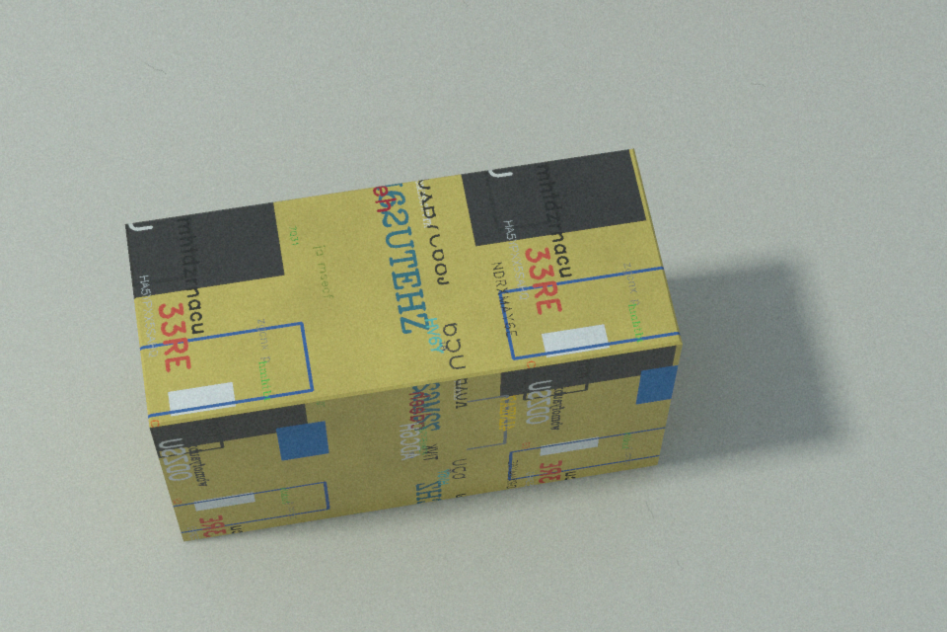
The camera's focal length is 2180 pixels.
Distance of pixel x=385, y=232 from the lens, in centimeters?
Close to 65 cm.

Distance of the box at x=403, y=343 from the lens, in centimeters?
Close to 64 cm.

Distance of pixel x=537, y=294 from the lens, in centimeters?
Close to 64 cm.

